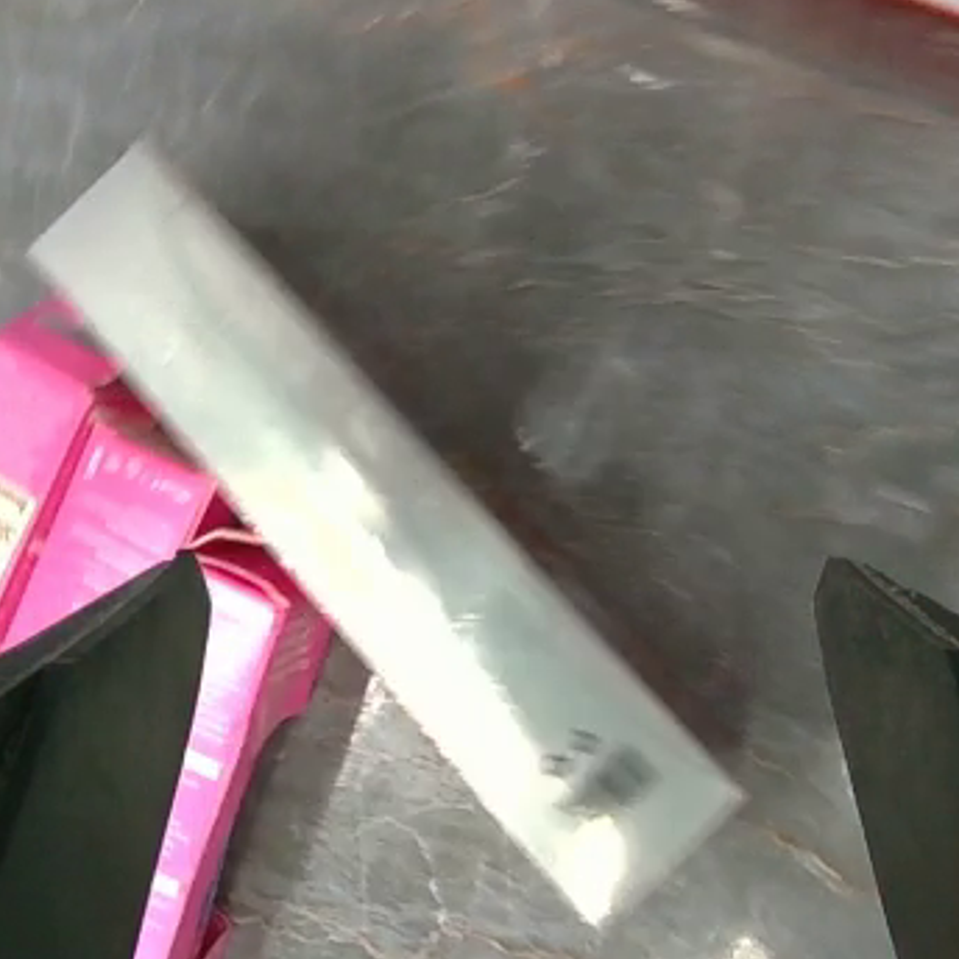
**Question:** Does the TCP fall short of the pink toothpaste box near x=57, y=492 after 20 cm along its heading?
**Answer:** no

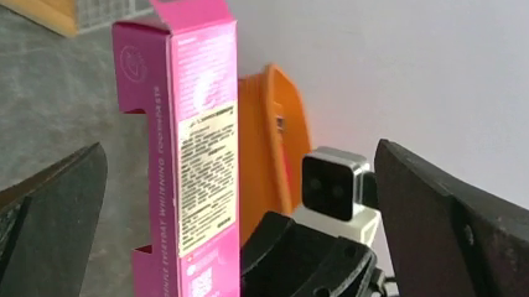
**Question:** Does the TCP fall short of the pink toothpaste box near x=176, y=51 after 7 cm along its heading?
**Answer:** no

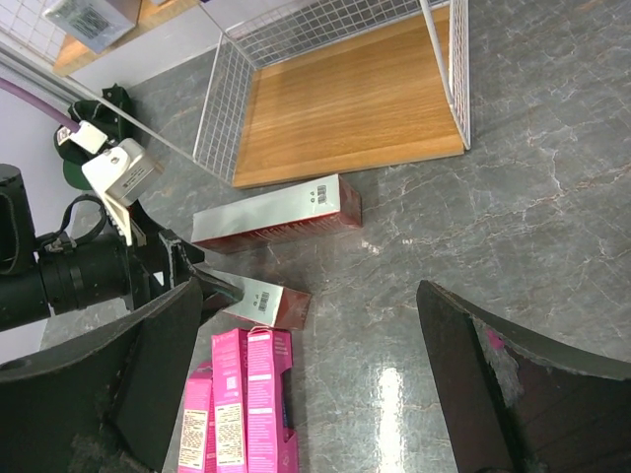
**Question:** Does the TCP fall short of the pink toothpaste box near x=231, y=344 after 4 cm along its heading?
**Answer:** yes

